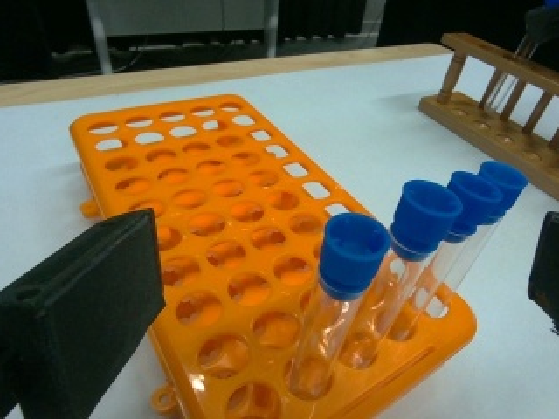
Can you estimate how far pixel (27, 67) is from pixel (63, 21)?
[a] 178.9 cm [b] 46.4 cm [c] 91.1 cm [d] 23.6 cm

[b]

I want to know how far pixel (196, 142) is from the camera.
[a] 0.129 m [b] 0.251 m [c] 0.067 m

[b]

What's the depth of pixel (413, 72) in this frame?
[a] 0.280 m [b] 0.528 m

[b]

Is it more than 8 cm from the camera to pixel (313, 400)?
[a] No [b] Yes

[b]

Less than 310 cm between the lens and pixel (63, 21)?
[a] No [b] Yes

[b]

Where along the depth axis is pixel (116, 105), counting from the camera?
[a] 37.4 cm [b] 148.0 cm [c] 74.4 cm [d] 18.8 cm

[a]

